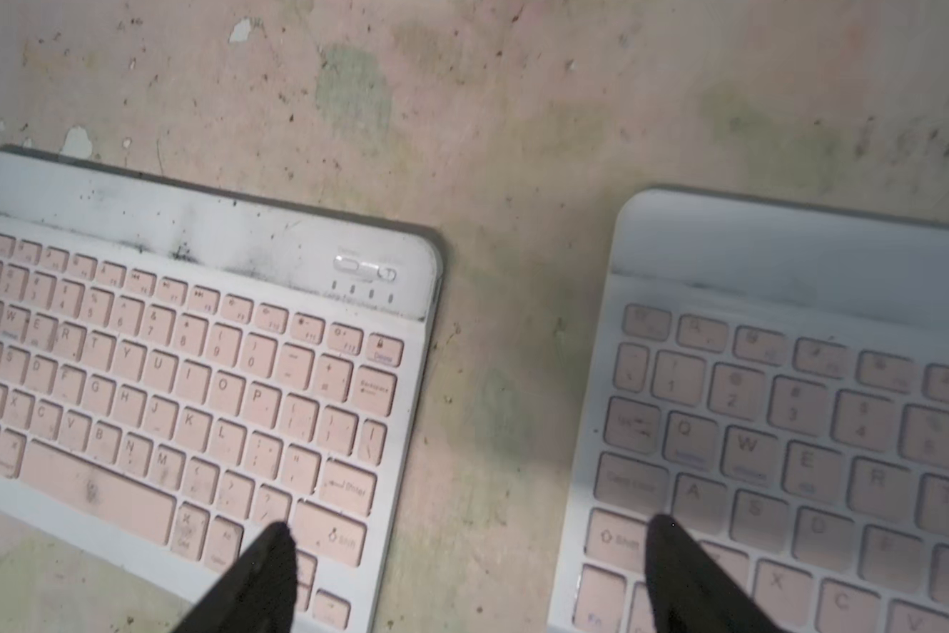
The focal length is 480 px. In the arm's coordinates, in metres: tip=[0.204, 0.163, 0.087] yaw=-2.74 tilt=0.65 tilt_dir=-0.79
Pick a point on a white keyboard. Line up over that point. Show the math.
White keyboard: at (168, 392)
Spot straight below the gripper: (521, 448)
Error right in the picture ≈ -0.151 m
Error up in the picture ≈ 0.013 m
Picture right, in the arm's axes = (cos(yaw), sin(yaw)) = (cos(-2.74), sin(-2.74)) = (-0.920, -0.391)
Picture up, in the arm's axes = (-sin(yaw), cos(yaw)) = (0.391, -0.920)
Move = error right × picture right + error up × picture up = -0.151 × (-0.920, -0.391) + 0.013 × (0.391, -0.920) = (0.144, 0.047) m
Goal = tip + move = (0.204, 0.163) + (0.144, 0.047) = (0.348, 0.210) m
Distance to move = √(0.144² + 0.047²) = 0.151 m
Lined up already (within 0.02 m)? 0.151 ≥ 0.02, so no
